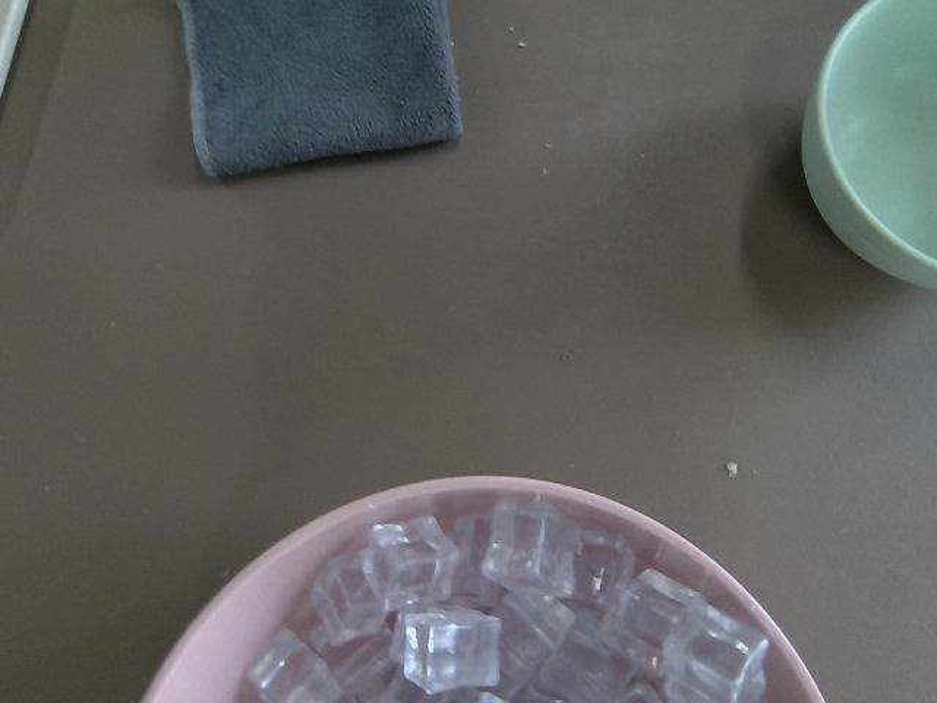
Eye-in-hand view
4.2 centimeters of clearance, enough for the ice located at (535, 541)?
Yes.

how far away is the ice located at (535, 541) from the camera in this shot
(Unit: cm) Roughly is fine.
About 20 centimeters.

